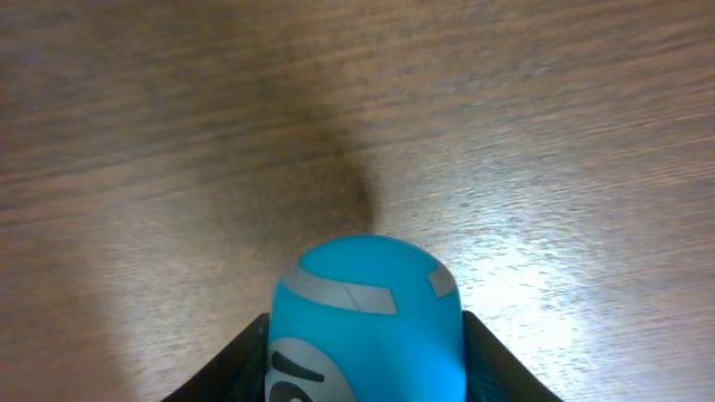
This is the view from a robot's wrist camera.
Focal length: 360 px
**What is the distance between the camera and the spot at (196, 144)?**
roughly 12.1 cm

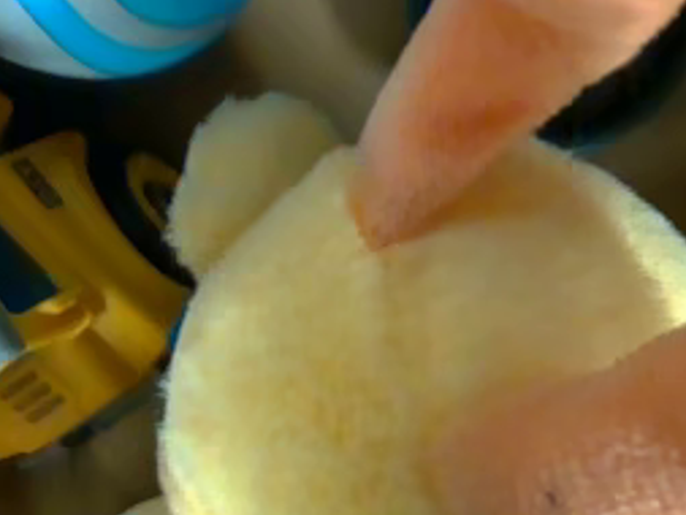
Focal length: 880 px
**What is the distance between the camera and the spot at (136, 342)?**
roughly 16.2 cm

